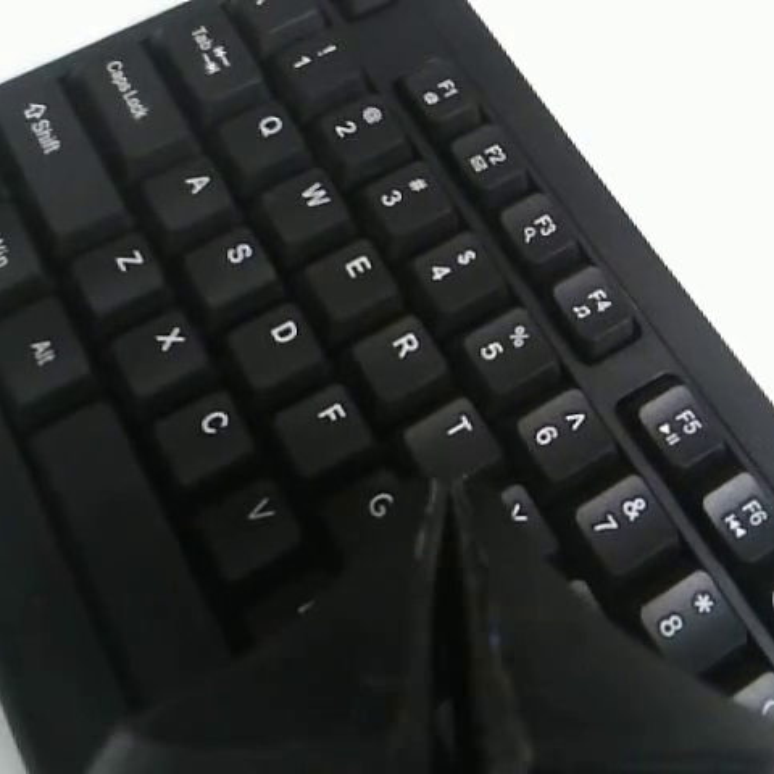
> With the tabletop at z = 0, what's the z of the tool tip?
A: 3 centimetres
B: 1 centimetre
A
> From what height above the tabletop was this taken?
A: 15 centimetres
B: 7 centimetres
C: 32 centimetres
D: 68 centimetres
A
